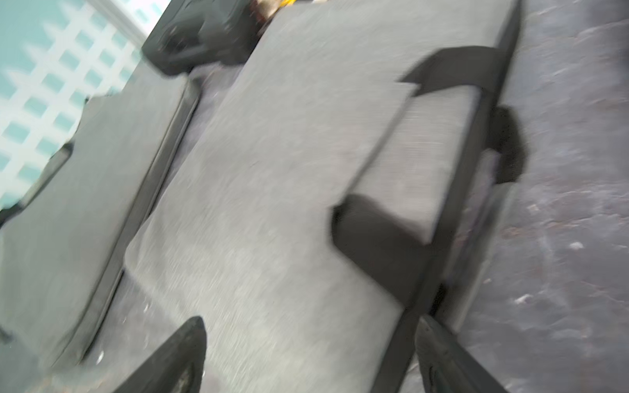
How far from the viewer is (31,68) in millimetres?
540

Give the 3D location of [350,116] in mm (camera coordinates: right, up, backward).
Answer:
(33, 70, -244)

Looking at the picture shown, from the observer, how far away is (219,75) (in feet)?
1.481

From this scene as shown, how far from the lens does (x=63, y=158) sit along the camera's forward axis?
467 millimetres

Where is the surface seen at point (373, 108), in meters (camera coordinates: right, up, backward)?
(0.053, 0.074, -0.236)

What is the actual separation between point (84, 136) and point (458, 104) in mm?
601

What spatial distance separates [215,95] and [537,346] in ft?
1.537

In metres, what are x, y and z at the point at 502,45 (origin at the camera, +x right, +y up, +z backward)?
(0.154, 0.116, -0.214)

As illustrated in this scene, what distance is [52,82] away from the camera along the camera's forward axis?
570 mm

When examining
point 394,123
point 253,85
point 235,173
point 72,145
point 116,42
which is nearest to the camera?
point 394,123

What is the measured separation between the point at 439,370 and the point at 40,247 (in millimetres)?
532

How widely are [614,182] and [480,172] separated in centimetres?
7.6

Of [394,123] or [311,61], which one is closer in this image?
[394,123]

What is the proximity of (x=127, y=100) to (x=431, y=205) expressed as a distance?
0.544 meters

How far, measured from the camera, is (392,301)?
6.67 inches

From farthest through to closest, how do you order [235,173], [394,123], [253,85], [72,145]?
1. [72,145]
2. [253,85]
3. [235,173]
4. [394,123]

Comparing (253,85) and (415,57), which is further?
(253,85)

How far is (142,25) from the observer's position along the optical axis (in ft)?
2.236

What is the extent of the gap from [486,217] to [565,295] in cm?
6.0

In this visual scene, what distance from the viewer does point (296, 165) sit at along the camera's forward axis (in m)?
0.246

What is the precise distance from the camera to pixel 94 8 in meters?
0.623

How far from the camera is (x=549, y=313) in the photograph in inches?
6.46

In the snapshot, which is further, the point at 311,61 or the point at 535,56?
the point at 311,61
